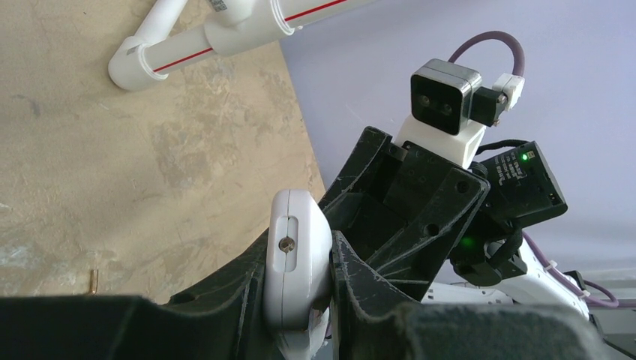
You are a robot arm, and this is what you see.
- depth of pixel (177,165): 13.9 inches
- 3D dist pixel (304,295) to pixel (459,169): 6.0 inches
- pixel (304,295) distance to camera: 3.8 inches
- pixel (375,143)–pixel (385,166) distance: 0.8 inches
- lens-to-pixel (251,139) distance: 19.5 inches
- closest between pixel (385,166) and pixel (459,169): pixel (459,169)
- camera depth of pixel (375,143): 9.4 inches
